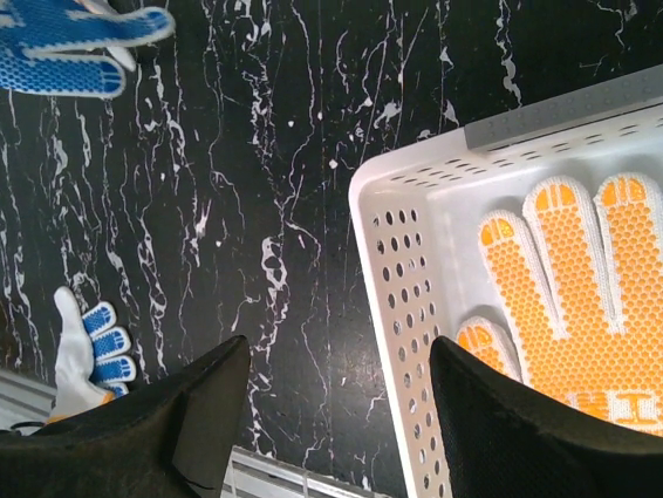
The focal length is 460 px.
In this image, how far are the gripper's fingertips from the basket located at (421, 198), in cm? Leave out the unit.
16.8
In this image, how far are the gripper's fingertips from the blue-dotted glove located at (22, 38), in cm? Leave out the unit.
32.4
